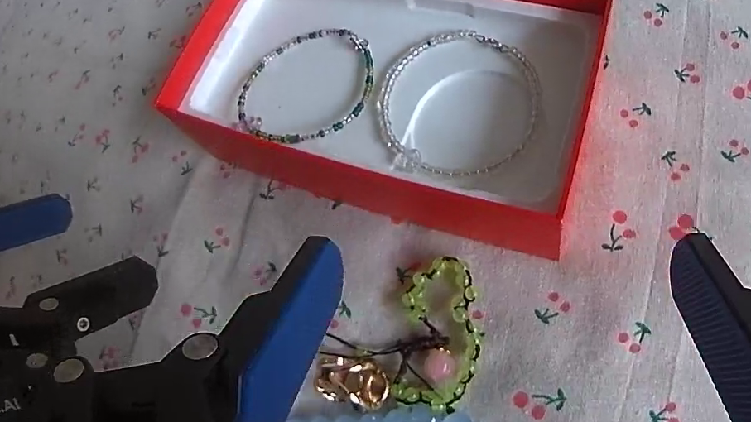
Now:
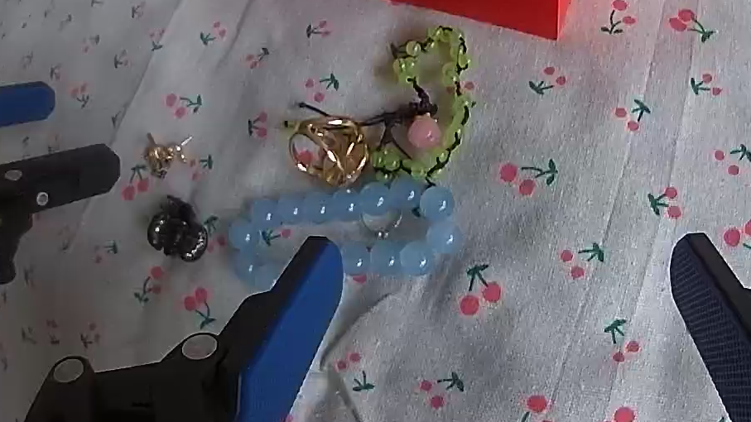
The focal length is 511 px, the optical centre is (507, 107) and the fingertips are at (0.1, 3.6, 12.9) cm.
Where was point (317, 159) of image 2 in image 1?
[340, 390]
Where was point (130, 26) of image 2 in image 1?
[131, 223]
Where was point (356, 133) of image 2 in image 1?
[374, 369]
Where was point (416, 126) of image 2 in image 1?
[431, 359]
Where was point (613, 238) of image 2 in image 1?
out of view
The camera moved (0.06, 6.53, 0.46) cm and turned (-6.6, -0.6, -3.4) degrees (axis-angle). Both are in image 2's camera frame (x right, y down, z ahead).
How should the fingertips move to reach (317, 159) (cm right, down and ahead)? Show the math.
Same point in image 1: (340, 390)
Lens distortion: too large to triangulate
Depth by eye ≈ 17.9 cm
Right of the camera ≈ -7.0 cm
Down from the camera ≈ 1.9 cm
From the fingertips = (right, down, depth) - fingertips = (-7.0, 1.9, 17.9) - (0.1, 3.6, 12.9) = (-7.1, -1.7, 5.0) cm
If I closed now, would that point be between the fingertips? no
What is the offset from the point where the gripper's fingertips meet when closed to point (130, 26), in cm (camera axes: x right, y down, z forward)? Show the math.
Same point in image 1: (131, 223)
Lens distortion: too large to triangulate
Depth by eye ≈ 20.8 cm
Right of the camera ≈ -19.4 cm
Down from the camera ≈ -4.2 cm
From the fingertips = (right, down, depth) - fingertips = (-19.4, -4.2, 20.8) - (0.1, 3.6, 12.9) = (-19.5, -7.8, 7.9) cm
If I closed now, would that point be between the fingertips? no
